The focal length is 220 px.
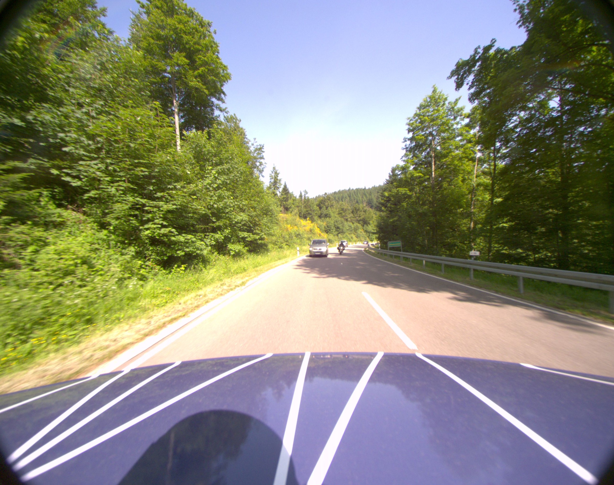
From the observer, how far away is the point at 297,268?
1397 cm

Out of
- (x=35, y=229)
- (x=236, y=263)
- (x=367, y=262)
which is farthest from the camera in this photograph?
(x=367, y=262)

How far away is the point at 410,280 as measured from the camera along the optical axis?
354 inches

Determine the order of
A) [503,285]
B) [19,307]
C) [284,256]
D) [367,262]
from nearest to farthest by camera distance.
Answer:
[19,307]
[503,285]
[367,262]
[284,256]

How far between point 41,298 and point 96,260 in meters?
1.90

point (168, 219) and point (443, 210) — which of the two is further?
point (443, 210)

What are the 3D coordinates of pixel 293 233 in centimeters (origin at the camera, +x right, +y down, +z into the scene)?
(-289, -217, 4169)

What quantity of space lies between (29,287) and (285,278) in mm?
7421

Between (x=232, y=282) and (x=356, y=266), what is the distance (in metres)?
8.42

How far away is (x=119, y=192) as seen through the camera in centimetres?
721

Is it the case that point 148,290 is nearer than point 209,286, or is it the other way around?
point 148,290

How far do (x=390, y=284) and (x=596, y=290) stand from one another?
15.8 ft

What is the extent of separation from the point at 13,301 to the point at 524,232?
1756 centimetres

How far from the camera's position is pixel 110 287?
6247mm

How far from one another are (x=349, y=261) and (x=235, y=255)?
365 inches

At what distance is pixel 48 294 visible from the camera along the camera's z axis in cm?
477

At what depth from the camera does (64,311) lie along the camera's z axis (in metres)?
4.25

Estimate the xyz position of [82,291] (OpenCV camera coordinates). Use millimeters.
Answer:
(-5481, 1122, 5237)

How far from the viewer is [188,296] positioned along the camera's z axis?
8.19m

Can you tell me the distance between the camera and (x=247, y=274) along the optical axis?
11.9 meters

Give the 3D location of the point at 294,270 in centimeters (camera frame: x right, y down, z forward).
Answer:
(-83, 152, 1286)

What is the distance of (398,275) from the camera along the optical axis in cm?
1056

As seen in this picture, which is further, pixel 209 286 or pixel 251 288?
pixel 209 286
